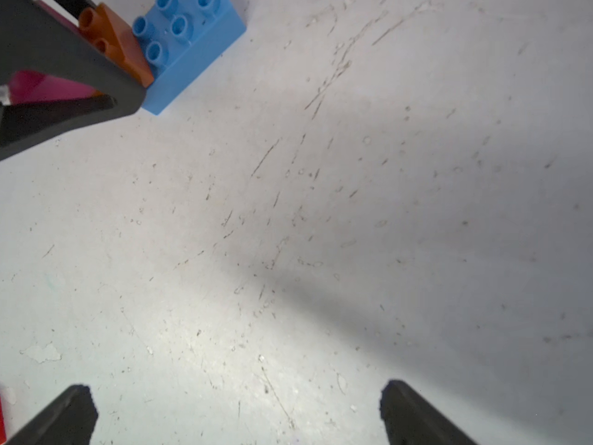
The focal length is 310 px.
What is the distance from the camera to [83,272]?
17.1cm

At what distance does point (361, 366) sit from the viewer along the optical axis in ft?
0.458

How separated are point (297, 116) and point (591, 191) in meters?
0.105

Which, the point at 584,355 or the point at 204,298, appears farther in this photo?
the point at 204,298

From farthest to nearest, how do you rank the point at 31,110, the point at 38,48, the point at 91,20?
the point at 91,20
the point at 31,110
the point at 38,48

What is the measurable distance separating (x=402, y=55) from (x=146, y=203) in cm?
13.9

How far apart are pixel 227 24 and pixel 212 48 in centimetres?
1.2

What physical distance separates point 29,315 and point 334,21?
0.805 ft

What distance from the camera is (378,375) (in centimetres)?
13.8

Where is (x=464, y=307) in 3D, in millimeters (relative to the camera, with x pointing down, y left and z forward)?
(30, -61, 133)

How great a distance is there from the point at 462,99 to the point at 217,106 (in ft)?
0.344

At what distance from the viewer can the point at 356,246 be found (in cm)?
14.1

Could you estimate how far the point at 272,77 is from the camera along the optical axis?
5.89 inches

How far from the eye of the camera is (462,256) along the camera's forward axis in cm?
13.4

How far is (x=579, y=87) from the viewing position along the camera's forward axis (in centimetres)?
12.8

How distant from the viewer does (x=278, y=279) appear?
0.147 meters

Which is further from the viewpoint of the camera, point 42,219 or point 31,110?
point 42,219

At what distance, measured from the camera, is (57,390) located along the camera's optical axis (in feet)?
0.568

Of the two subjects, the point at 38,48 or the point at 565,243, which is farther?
the point at 565,243

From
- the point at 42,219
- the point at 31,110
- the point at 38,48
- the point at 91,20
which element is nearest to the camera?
the point at 38,48

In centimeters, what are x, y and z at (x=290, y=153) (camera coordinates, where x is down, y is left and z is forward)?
(-3.0, 0.4, 14.7)

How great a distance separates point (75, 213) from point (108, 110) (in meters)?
0.084

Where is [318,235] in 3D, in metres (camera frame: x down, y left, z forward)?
(0.005, -0.008, 0.144)
